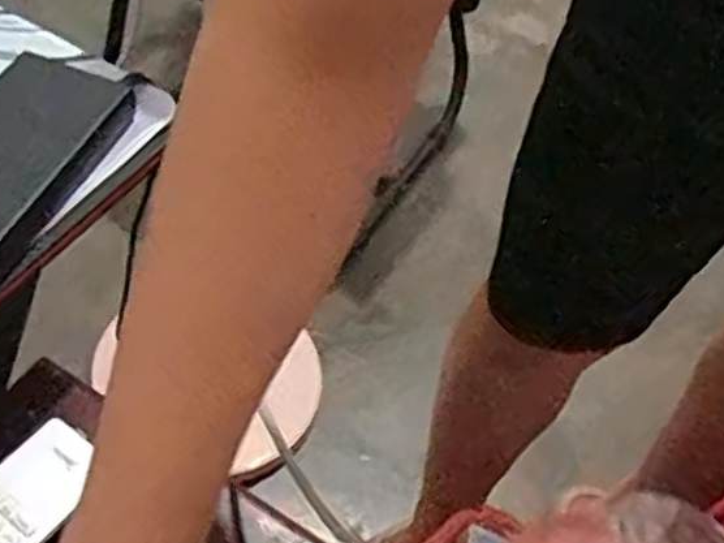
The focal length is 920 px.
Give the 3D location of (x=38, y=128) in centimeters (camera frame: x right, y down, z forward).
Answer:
(-17.7, -7.9, 48.4)

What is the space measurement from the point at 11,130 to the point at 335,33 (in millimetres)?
233

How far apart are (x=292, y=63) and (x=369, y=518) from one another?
0.934m

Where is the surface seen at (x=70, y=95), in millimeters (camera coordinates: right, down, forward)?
(-164, -99, 501)

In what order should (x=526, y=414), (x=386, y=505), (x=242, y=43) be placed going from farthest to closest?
1. (x=386, y=505)
2. (x=526, y=414)
3. (x=242, y=43)

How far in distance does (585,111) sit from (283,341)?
14.66 inches

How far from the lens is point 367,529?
3.767 feet

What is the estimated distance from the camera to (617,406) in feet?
3.936

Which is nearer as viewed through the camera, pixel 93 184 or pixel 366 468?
pixel 93 184

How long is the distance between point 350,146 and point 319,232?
36 mm

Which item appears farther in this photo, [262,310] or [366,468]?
[366,468]

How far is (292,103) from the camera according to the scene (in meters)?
0.335

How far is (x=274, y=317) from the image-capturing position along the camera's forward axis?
363 mm

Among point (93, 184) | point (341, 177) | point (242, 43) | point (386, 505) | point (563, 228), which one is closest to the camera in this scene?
point (242, 43)

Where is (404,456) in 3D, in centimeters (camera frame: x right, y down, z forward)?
(5.2, 24.4, 122.6)

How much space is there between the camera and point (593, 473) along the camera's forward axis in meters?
1.194

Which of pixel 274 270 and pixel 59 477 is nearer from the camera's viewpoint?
pixel 274 270

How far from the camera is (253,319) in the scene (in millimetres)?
359

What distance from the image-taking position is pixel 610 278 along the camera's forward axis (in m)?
0.702

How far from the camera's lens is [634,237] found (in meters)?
0.691

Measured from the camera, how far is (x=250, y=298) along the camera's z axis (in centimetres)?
35.7

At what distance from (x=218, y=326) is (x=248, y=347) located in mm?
15
